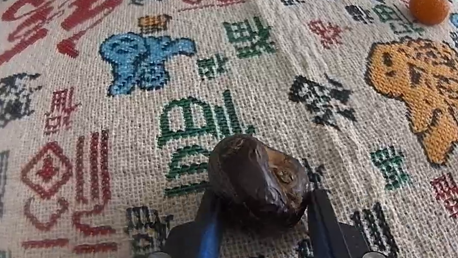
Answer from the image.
Prompt: Planning a pinch grasp on the small dark wrinkled fruit near (262, 185): how wide is it?
Response: 1.4 in.

